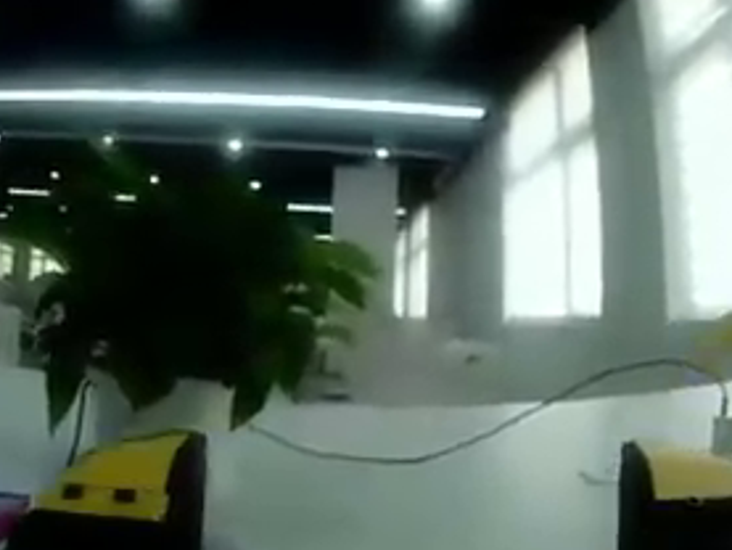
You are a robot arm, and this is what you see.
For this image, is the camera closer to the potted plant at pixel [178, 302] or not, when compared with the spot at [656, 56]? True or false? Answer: True.
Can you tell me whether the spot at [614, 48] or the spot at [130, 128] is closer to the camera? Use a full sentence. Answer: Of the spot at [614, 48] and the spot at [130, 128], nearest the camera position is the spot at [614, 48].
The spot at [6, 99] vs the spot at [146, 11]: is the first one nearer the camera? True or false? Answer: False.
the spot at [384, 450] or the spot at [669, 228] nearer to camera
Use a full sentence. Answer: Weighing the spot at [384, 450] against the spot at [669, 228] for camera distance, the nearer is the spot at [384, 450].
